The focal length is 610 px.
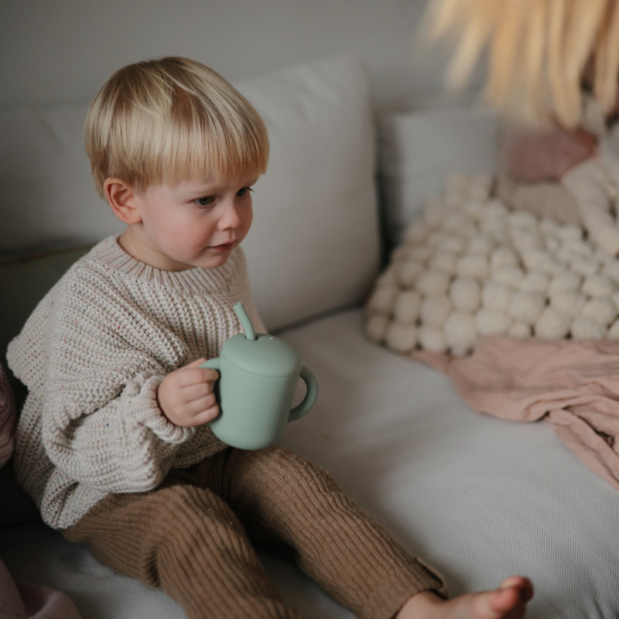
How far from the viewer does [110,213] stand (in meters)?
1.04

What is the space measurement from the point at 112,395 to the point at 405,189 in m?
0.94

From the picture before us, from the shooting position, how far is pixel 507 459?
97 centimetres

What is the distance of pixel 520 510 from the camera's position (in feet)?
2.84

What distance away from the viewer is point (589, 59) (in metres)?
1.32

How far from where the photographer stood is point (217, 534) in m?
0.70

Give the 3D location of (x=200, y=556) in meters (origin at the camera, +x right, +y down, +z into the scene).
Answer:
(-0.12, 0.27, 0.68)

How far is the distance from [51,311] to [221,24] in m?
0.81

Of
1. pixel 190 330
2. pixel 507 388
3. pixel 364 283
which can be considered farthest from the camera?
pixel 364 283

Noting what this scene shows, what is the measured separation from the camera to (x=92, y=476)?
2.52 feet

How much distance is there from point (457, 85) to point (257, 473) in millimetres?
614

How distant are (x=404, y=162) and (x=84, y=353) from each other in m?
0.95

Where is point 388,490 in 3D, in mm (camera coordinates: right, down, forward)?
(118, 271, 918)

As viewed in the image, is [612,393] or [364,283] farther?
[364,283]

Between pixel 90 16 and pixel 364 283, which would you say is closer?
pixel 90 16

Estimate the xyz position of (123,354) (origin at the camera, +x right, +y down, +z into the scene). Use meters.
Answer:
(-0.24, 0.06, 0.77)

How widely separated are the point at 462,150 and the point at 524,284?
0.42m

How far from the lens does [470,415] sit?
1092mm

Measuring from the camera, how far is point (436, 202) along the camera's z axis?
142 centimetres

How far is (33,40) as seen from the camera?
1.11m

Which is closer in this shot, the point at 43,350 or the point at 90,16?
the point at 43,350

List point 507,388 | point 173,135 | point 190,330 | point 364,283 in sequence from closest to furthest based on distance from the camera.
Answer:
1. point 173,135
2. point 190,330
3. point 507,388
4. point 364,283

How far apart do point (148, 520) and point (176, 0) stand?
1023 mm
